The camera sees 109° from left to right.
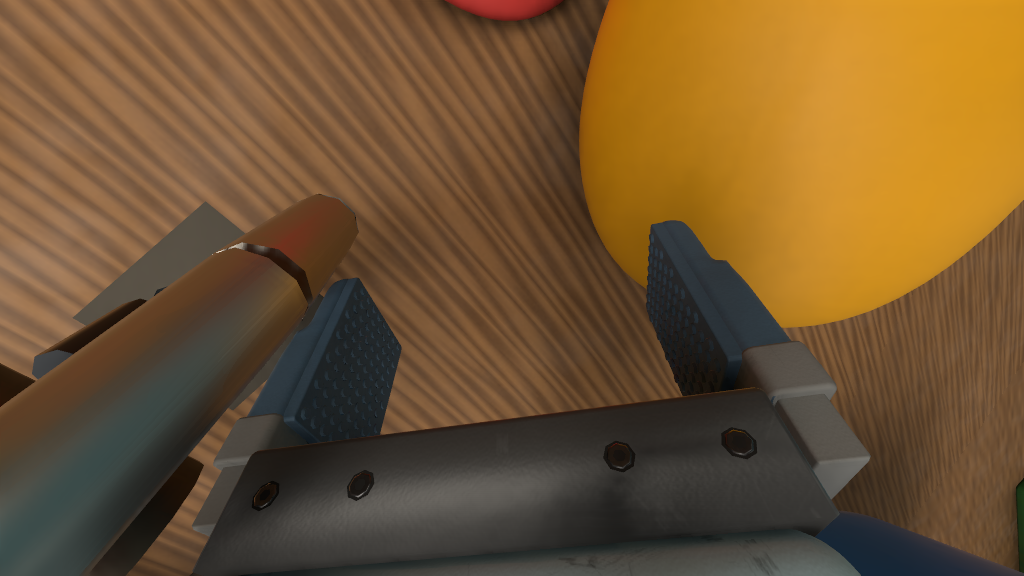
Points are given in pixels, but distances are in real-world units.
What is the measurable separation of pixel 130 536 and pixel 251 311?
9.7 centimetres

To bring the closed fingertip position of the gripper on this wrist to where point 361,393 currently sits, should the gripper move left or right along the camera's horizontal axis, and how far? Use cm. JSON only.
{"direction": "left", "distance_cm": 4.5}

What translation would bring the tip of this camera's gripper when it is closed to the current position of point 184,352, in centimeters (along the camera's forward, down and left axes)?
(-8.3, 0.6, 4.2)

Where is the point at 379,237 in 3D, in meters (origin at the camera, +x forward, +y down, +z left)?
(0.245, -0.033, 0.087)

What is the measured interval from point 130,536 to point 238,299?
0.098 metres

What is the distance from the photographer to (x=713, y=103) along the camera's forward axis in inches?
5.53

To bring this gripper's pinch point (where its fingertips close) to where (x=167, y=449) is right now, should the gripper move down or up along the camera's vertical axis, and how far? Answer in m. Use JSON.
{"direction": "down", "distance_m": 0.018}

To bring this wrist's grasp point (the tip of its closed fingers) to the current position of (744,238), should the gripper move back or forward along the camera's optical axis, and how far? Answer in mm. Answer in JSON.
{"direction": "forward", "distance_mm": 26}

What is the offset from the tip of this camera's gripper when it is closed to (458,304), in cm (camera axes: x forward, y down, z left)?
(14.5, 1.0, 3.9)

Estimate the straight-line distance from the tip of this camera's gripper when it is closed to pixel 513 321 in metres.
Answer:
0.166

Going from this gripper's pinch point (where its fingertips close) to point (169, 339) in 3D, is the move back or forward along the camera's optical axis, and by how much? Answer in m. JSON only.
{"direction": "back", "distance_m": 0.083}

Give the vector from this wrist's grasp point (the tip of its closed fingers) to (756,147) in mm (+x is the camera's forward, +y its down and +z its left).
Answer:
(7, -54, -91)

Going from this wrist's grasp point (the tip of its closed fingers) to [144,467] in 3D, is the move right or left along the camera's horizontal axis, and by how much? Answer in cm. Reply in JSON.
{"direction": "left", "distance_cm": 4.1}

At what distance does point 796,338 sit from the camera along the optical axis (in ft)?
1.368

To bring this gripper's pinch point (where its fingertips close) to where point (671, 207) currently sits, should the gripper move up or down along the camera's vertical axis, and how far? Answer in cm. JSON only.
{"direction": "up", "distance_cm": 3.9}

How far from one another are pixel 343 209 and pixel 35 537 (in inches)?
3.19

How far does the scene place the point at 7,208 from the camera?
18.5 centimetres

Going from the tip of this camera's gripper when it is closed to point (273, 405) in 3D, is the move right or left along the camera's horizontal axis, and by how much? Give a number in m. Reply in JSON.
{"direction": "left", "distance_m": 0.056}

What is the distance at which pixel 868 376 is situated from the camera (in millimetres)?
489

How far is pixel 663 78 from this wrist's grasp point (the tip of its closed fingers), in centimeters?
10.9
